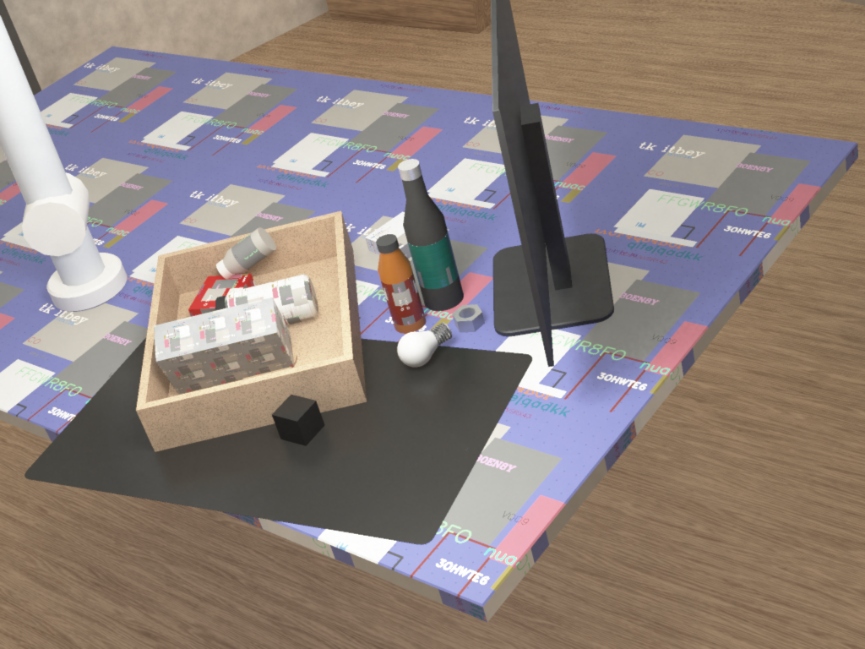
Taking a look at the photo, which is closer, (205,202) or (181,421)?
(181,421)

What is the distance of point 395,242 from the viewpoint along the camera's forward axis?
186.4 centimetres

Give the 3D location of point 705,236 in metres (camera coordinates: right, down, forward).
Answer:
(0.401, -0.130, 1.967)

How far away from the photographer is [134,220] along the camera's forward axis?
240.4 centimetres

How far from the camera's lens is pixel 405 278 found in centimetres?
188.5

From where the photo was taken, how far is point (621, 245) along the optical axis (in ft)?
6.55

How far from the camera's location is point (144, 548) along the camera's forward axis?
2931 mm

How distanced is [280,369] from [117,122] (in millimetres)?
1070

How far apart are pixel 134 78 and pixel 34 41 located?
1828mm

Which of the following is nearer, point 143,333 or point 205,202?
point 143,333

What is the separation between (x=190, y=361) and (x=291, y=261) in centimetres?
33.6

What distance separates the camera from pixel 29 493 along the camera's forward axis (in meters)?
3.18

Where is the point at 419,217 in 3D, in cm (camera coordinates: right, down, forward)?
(-1.8, -15.0, 187.7)

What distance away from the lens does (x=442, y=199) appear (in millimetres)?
2225

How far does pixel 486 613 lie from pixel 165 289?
2.735 feet

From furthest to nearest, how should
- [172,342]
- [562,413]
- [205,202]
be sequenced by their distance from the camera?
[205,202] > [172,342] > [562,413]

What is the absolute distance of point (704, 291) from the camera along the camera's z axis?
1860mm
